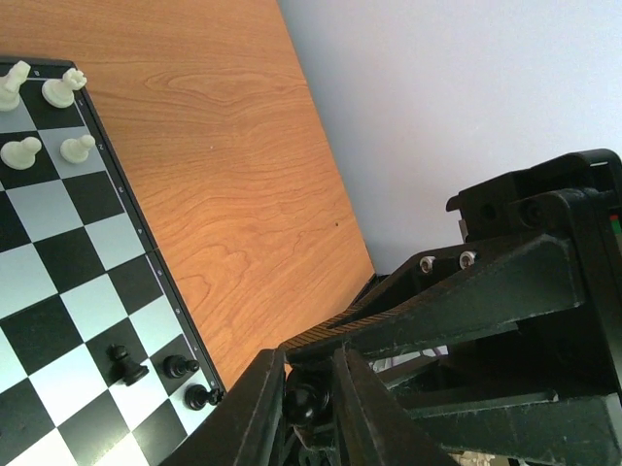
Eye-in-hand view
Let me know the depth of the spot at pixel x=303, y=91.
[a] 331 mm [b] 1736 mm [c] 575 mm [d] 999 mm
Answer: [c]
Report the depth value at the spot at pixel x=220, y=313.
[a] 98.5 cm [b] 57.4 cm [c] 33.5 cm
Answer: [c]
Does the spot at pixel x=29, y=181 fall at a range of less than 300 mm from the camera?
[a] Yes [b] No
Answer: [a]
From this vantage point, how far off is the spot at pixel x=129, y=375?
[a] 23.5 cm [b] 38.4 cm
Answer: [a]
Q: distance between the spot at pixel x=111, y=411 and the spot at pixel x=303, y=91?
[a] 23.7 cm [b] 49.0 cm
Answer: [b]
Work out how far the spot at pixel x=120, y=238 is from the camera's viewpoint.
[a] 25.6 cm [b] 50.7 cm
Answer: [a]
